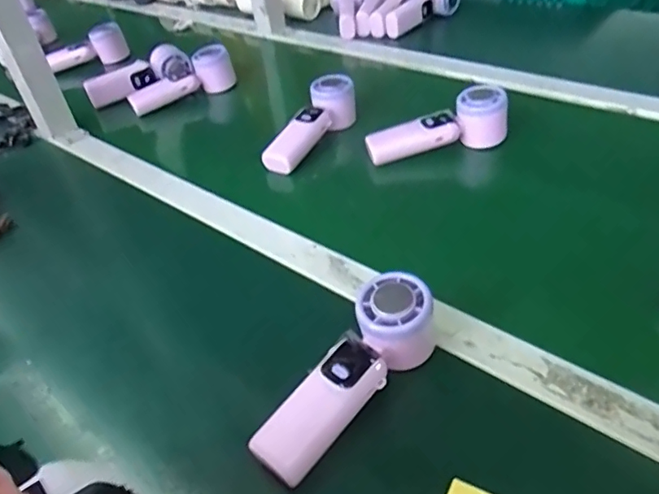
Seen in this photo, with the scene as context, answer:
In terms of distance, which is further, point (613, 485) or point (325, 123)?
point (325, 123)

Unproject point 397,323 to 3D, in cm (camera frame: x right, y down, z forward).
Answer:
(4.8, 5.5, 38.9)

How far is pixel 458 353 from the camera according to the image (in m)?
0.423

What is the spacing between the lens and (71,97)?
983mm

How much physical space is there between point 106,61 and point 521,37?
0.794 m

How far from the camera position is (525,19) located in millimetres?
1035

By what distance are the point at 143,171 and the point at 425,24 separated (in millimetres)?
593

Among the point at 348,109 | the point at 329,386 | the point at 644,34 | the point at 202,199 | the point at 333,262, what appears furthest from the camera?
the point at 644,34

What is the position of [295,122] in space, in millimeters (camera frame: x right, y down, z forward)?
(-42, -157, 686)

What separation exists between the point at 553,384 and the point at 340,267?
21.0 centimetres

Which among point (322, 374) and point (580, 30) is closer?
point (322, 374)

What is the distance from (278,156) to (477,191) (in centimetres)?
24.0

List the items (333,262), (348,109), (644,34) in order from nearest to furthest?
(333,262), (348,109), (644,34)

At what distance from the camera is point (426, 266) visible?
2.135 feet

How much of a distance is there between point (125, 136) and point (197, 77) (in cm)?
17.2

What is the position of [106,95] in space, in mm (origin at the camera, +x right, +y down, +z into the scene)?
(-357, -243, 878)

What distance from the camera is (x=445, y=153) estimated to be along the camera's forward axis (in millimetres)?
660

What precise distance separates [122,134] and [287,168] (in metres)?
0.406

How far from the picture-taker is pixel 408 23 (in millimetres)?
944

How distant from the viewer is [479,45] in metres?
1.046

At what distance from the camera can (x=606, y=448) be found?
1.374 ft

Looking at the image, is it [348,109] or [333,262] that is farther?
[348,109]

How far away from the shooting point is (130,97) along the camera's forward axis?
0.841 metres
